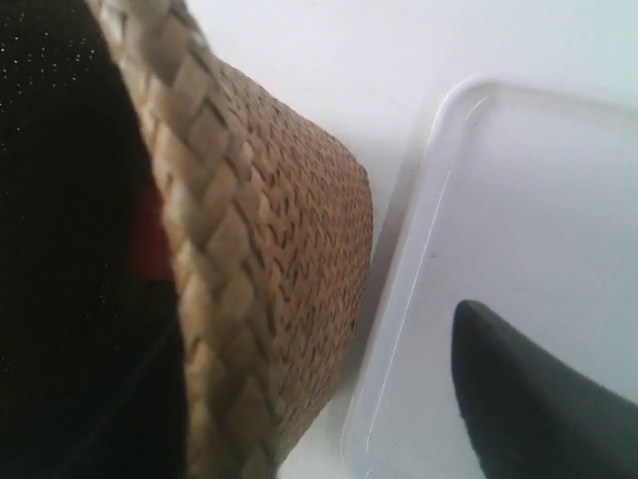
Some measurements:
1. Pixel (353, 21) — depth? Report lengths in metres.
0.315m
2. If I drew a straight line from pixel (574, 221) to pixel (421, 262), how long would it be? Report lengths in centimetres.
8.5cm
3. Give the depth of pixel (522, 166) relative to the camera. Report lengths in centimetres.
28.0cm
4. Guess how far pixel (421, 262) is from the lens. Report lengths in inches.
11.5in
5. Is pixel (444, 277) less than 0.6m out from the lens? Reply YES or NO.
YES
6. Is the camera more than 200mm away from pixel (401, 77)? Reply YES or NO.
YES
